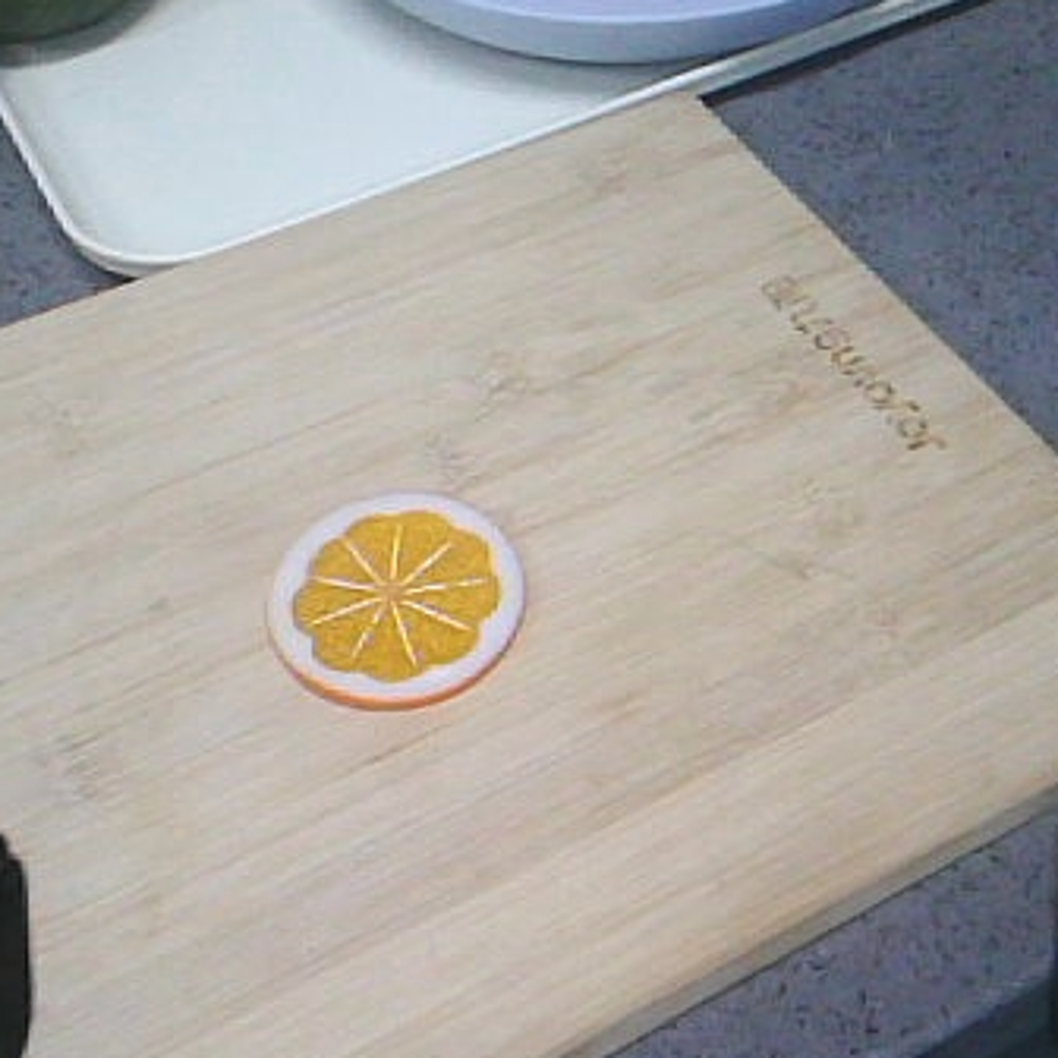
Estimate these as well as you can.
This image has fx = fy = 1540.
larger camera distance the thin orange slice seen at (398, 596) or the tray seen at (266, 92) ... The tray.
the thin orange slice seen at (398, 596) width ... 0.056 metres.
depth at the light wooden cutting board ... 0.342 metres.
